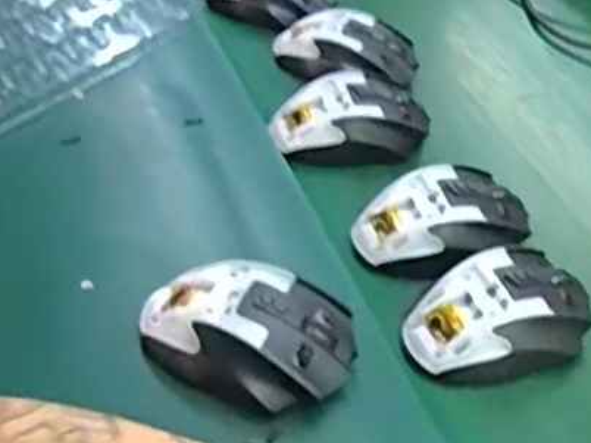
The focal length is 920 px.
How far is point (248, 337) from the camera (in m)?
0.481
